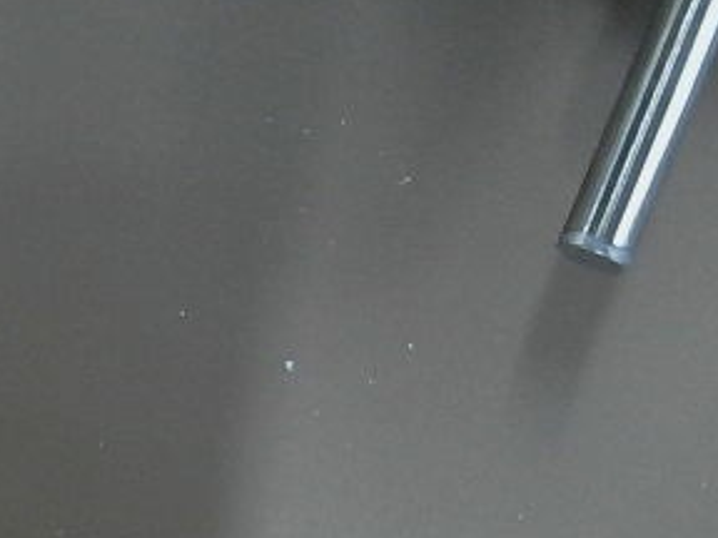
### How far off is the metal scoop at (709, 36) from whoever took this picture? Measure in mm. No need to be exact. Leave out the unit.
303

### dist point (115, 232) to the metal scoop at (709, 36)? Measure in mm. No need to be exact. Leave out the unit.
175

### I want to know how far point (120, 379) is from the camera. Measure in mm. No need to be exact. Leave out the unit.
351

